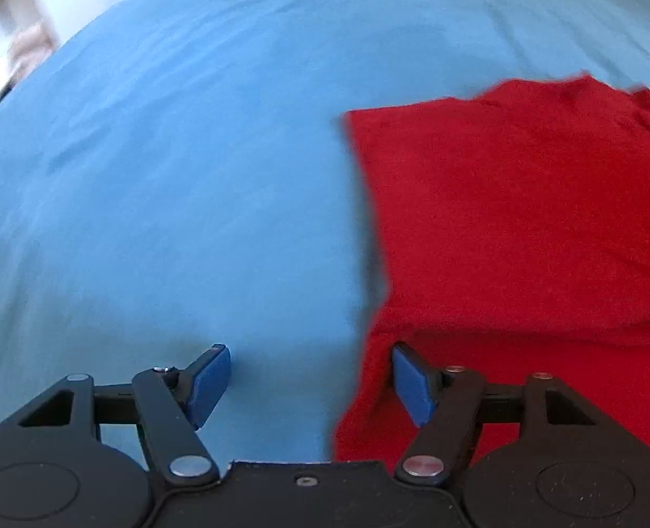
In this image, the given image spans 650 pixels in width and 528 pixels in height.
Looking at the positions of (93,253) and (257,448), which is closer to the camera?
(257,448)

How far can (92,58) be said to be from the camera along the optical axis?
1.073 ft

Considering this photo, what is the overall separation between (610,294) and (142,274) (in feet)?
0.710

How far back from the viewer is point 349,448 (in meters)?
0.125

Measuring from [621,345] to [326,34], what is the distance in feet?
1.088

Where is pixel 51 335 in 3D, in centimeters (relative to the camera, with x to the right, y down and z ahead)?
(-13.2, 3.5, 15.4)

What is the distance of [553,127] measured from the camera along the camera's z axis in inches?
8.29

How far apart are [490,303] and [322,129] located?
0.145 m

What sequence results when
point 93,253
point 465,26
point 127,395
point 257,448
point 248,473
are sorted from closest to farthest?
point 248,473 < point 127,395 < point 257,448 < point 93,253 < point 465,26

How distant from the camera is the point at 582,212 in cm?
16.8

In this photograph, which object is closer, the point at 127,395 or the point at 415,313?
the point at 127,395

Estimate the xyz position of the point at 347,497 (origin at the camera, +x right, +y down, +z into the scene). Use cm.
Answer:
(0.4, 3.7, 5.5)

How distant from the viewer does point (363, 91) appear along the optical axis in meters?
0.252

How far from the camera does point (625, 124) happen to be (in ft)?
0.731

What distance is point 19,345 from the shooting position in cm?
15.0

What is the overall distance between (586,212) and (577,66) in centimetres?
23.1

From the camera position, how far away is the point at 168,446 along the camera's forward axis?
0.212 feet

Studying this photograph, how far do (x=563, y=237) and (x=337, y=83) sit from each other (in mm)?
186

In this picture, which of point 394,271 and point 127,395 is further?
point 394,271

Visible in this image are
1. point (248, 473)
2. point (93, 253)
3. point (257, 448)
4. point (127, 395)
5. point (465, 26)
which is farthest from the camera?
point (465, 26)

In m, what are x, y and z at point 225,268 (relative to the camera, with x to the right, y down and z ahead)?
(-0.045, 0.002, 0.173)

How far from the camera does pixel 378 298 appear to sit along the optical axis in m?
0.161

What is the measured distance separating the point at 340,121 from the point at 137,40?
0.946 feet
